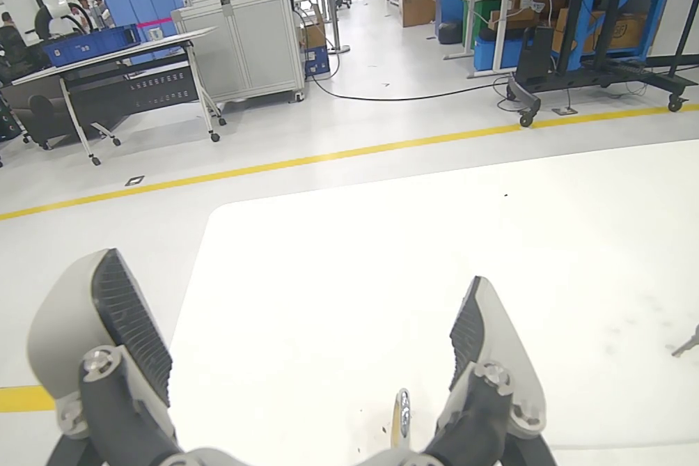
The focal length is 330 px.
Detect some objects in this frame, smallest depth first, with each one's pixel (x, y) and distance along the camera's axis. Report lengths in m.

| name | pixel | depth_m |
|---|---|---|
| cardboard box | [628, 29] | 2.172 |
| blue plastic bin | [76, 48] | 2.286 |
| white folding table | [67, 76] | 2.516 |
| blue plastic bin | [484, 52] | 2.730 |

